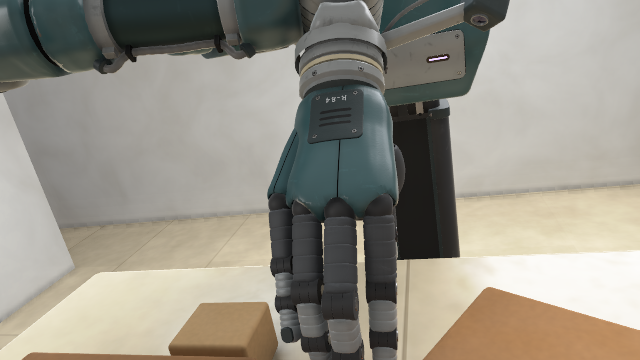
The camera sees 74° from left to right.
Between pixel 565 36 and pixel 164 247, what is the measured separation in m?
2.533

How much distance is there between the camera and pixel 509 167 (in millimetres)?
2429

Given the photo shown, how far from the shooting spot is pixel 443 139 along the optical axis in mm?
700

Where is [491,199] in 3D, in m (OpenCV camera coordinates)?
(0.993, 0.113, 2.457)

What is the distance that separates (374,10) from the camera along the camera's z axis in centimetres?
30.4

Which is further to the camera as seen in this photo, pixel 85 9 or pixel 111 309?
pixel 111 309

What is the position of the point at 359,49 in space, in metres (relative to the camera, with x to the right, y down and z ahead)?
(0.026, -0.085, 0.275)

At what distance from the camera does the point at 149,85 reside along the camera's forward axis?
8.967 ft

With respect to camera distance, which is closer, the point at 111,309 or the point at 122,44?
the point at 122,44

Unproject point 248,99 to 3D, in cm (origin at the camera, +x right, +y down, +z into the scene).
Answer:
(-44.2, -49.8, 262.2)

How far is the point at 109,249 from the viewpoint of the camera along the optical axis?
276.4 cm

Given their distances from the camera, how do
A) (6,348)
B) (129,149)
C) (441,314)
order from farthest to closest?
1. (129,149)
2. (6,348)
3. (441,314)

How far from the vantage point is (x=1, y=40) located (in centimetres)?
29.7

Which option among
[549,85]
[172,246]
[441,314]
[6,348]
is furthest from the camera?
[172,246]

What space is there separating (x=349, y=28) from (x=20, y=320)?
8.227 ft

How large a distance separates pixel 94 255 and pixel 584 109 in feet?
9.851

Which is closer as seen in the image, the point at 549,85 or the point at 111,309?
the point at 111,309

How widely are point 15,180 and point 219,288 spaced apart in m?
2.320

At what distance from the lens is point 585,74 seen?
218.1cm

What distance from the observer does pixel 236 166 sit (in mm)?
2806

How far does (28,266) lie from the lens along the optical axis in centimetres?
229.7

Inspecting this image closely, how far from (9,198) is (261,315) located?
244.5 centimetres

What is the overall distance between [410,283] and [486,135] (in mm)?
2147
